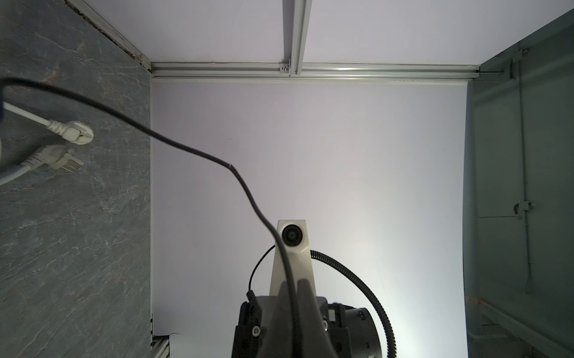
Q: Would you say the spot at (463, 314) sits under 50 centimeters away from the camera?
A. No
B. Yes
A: A
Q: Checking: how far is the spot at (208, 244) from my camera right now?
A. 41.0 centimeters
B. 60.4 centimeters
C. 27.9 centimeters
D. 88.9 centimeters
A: B
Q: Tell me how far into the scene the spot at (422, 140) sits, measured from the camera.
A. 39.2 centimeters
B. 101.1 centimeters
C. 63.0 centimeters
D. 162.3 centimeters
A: C
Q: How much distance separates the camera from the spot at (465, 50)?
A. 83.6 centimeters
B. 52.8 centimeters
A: B
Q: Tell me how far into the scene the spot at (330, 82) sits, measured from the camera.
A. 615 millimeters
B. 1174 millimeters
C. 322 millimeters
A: A
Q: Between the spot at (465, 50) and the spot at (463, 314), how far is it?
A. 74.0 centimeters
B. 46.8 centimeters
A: A
